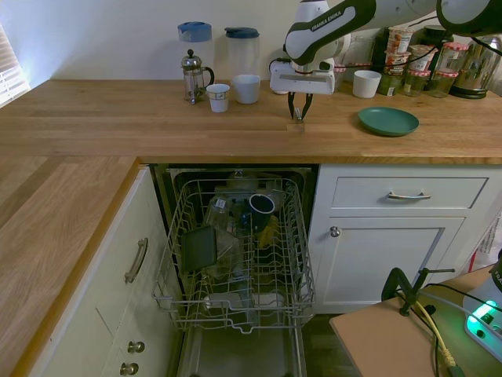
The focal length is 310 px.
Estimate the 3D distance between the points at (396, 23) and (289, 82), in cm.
37.4
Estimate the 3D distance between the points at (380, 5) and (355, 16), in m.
0.048
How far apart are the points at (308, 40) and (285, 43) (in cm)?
7.5
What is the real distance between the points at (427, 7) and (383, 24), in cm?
8.5
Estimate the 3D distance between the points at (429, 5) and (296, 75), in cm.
42.7
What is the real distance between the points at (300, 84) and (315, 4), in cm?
22.1
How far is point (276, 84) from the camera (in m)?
0.971
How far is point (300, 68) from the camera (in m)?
0.903
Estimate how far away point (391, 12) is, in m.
0.600
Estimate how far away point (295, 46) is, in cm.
75.5
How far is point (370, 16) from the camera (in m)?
0.613
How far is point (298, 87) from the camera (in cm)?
96.5
